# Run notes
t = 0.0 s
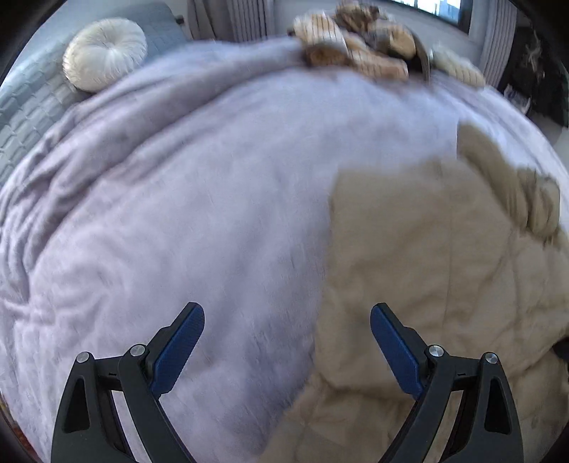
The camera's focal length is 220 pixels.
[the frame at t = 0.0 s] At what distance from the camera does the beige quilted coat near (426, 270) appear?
14.1 cm
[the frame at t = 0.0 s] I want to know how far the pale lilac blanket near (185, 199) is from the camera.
24.8 cm
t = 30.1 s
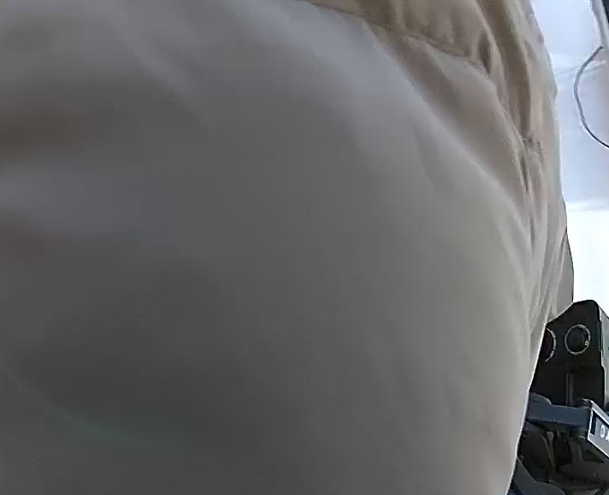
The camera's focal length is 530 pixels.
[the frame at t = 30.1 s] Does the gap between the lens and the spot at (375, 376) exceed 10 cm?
No
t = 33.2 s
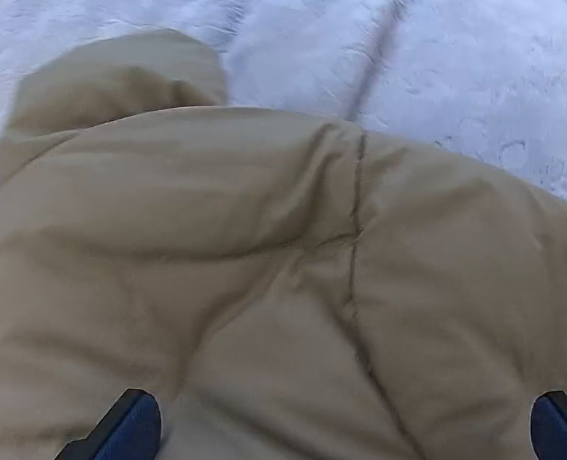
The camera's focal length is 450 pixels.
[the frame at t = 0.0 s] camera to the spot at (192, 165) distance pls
27.5 cm
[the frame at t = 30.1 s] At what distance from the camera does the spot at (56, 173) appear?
5.1 cm
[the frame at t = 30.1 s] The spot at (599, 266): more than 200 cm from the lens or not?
No
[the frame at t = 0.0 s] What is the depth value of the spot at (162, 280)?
20.0 cm
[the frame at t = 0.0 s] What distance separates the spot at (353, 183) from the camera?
17.7 cm
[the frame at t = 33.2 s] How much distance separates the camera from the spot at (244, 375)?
12.7 cm
